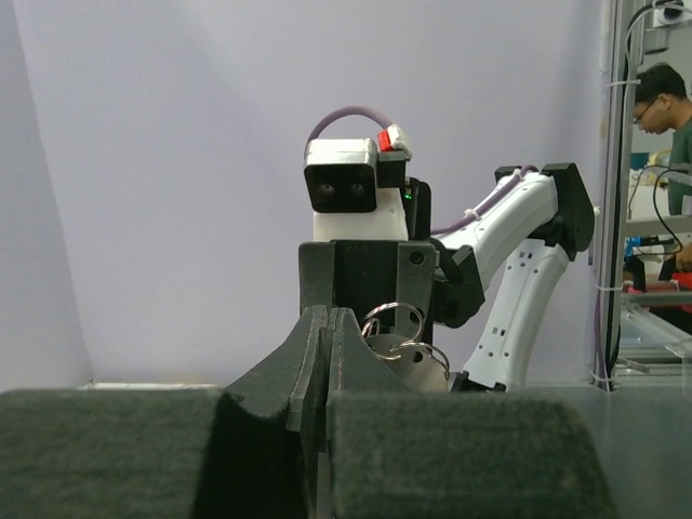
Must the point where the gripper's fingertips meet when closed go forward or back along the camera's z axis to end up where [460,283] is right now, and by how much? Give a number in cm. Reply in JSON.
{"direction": "forward", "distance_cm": 21.2}

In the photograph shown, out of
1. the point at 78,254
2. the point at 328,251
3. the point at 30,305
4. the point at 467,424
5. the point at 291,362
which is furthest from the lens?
the point at 78,254

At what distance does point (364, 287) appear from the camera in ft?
0.778

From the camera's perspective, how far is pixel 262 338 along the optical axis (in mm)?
858

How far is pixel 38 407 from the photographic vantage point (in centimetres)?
3.3

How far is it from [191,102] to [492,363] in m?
0.674

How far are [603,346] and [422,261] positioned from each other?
666 mm

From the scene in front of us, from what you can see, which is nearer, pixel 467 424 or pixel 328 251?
pixel 467 424

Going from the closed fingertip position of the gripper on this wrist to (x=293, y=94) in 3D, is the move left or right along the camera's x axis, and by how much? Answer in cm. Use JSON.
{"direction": "left", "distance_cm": 9.2}

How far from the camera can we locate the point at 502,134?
722 millimetres

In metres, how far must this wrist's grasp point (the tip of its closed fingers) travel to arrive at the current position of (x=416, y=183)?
0.211

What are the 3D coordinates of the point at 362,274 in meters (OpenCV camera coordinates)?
(0.007, 0.005, 0.239)

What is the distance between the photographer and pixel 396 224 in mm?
258

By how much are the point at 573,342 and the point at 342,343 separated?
80.2cm

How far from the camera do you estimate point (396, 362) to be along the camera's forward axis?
21.7cm

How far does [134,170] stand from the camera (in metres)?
0.813

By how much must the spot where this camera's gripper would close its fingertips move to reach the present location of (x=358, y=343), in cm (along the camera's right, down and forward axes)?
(0.9, 0.1, -4.2)

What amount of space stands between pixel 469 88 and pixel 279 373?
0.735m

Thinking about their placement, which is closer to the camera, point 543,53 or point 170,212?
point 543,53

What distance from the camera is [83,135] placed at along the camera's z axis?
80.9 cm

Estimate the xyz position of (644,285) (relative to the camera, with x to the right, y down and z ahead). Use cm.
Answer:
(85.6, 6.1, 121.6)

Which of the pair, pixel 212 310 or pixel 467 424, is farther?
pixel 212 310

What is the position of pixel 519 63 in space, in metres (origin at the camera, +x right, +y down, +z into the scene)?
(0.281, -0.333, 0.694)

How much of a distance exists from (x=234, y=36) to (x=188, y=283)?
0.470 m

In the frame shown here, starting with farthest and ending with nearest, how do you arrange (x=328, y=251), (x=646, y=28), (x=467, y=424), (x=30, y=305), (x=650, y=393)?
(x=30, y=305), (x=650, y=393), (x=646, y=28), (x=328, y=251), (x=467, y=424)

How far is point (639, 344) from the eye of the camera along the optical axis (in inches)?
36.28

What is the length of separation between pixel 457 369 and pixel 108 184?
0.774 metres
